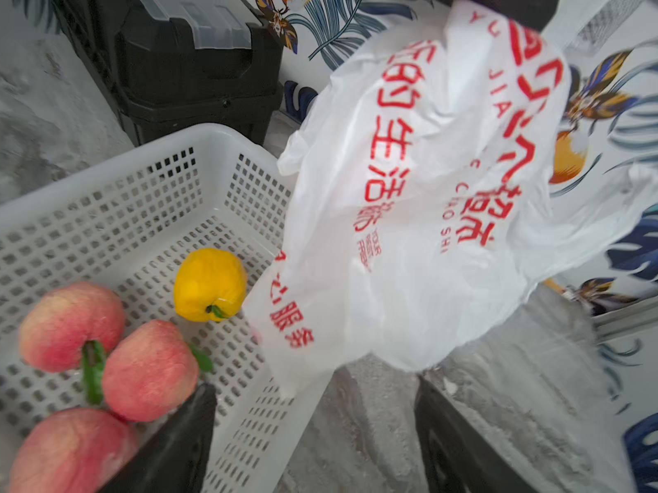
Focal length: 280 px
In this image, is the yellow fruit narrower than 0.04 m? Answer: No.
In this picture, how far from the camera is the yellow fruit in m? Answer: 0.271 m.
